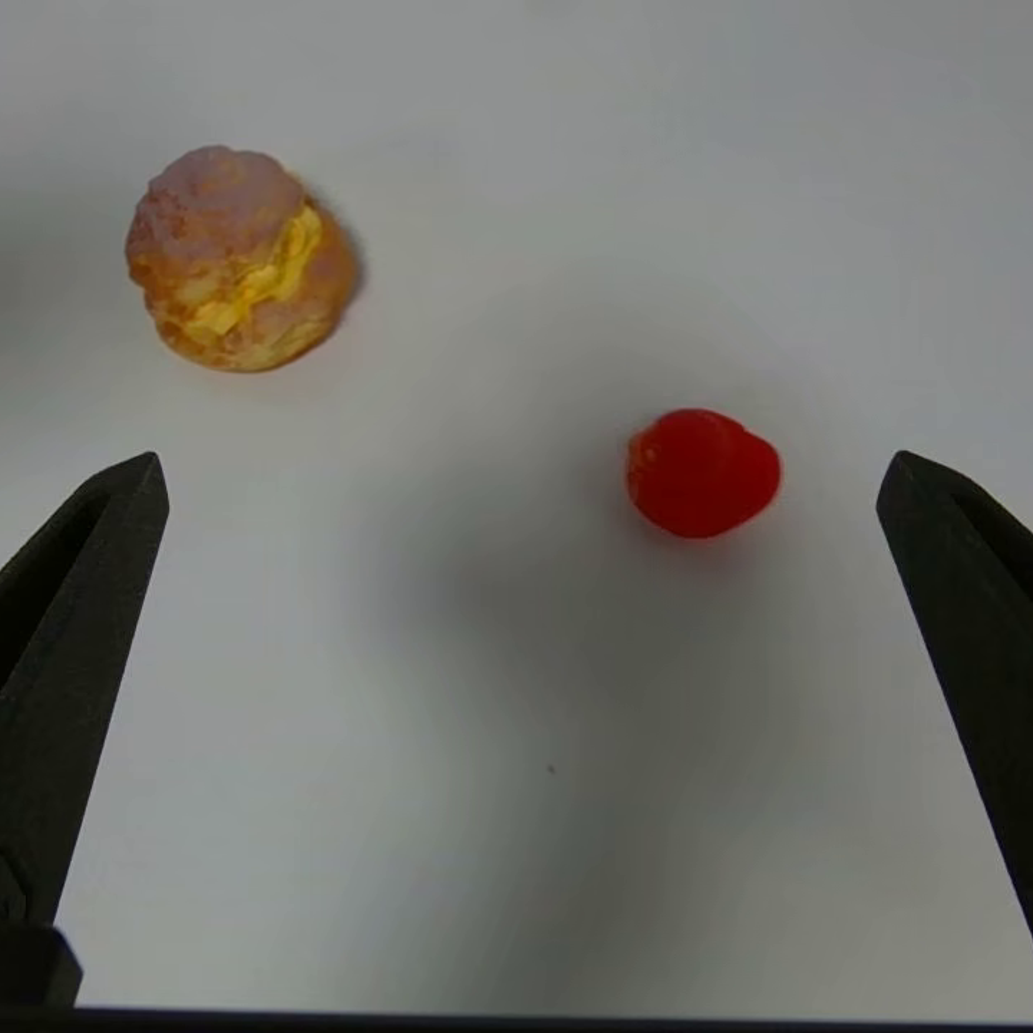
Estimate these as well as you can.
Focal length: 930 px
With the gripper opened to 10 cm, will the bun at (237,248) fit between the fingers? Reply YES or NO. YES.
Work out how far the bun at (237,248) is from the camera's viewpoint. About 12 in.
